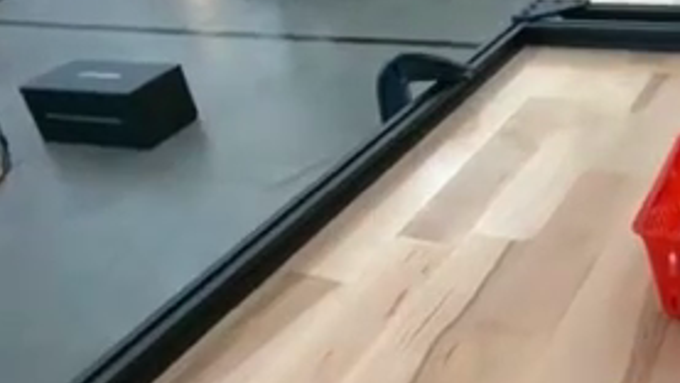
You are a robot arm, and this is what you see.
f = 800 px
So how far away from us is the surface at column 197, row 249 in this picture?
A) 227 centimeters B) 441 centimeters
Answer: A
Estimate the distance from the camera to the surface at column 651, row 128.
A) 32 centimeters B) 56 centimeters
Answer: B
Determine whether the surface at column 138, row 177 or the surface at column 556, row 222 is closer to the camera.
A) the surface at column 556, row 222 B) the surface at column 138, row 177
Answer: A
